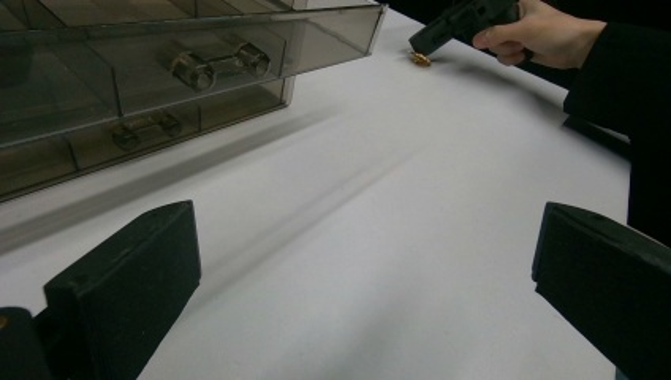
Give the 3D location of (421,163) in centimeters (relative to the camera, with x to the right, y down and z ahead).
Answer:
(6.7, -2.1, 26.9)

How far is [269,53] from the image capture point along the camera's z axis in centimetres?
14.9

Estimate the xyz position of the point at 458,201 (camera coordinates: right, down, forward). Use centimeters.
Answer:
(8.8, 0.8, 24.6)

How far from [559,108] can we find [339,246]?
40.3cm

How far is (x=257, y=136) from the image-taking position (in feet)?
0.795

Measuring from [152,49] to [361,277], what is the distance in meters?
0.135

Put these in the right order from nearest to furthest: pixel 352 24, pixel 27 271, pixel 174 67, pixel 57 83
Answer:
pixel 57 83
pixel 174 67
pixel 27 271
pixel 352 24

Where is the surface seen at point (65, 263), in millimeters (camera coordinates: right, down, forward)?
(-116, 31, 146)

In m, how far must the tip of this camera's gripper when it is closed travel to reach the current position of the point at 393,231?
0.099

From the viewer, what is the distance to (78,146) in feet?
0.569

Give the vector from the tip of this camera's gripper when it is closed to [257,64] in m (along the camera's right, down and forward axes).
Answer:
(-0.041, -0.057, 0.022)

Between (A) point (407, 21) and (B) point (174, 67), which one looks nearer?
(B) point (174, 67)

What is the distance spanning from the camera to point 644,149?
1.219 feet

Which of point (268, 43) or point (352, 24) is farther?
point (352, 24)

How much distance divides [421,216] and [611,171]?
0.256m

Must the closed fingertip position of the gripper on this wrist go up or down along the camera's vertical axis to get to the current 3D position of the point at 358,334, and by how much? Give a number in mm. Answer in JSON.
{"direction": "down", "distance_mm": 58}

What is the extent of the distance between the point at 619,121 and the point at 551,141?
3.05 inches

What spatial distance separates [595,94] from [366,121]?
0.266 metres

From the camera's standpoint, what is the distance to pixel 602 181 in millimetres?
325

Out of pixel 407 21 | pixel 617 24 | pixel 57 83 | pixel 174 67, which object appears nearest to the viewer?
pixel 57 83

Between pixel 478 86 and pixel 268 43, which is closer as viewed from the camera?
pixel 268 43

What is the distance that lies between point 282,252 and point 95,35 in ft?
0.387

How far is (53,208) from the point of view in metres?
0.163

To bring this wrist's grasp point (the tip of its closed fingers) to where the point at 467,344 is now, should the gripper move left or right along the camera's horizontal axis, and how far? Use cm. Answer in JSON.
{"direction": "right", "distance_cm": 5.4}

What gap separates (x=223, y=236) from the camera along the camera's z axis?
17.6 centimetres

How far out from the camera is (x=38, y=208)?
0.530 ft

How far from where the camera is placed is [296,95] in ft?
0.975
